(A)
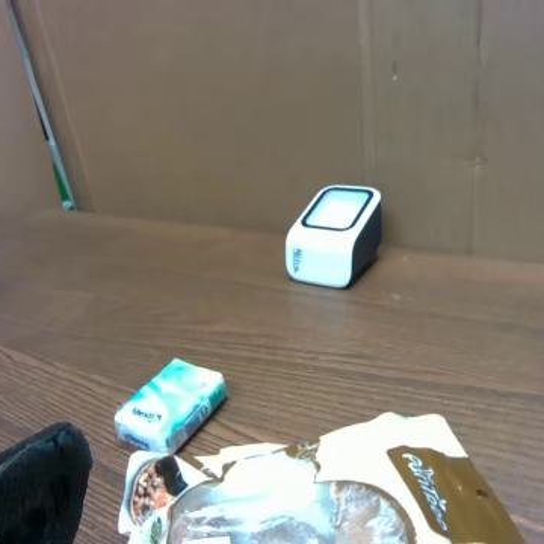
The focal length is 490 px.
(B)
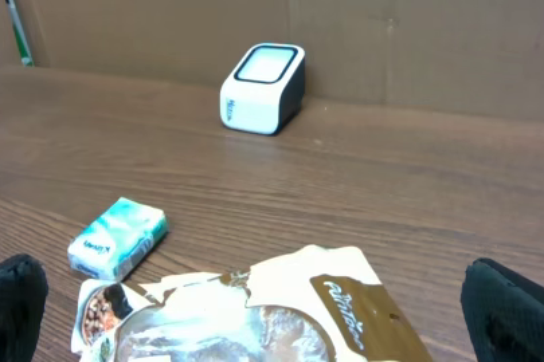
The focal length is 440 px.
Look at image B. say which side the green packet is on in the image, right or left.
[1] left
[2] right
1
